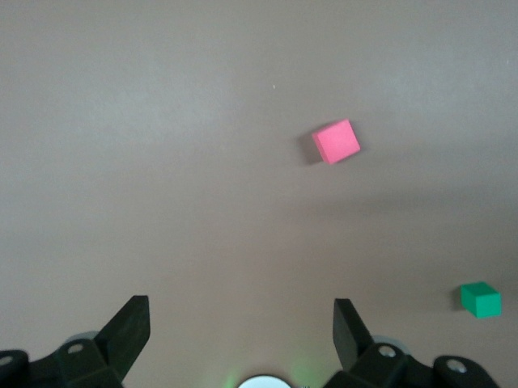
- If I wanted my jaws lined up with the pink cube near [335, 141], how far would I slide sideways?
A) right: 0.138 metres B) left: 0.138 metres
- A
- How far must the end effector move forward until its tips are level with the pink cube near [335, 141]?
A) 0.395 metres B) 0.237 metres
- A
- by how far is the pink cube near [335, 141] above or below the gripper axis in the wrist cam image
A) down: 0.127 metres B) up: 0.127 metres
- B
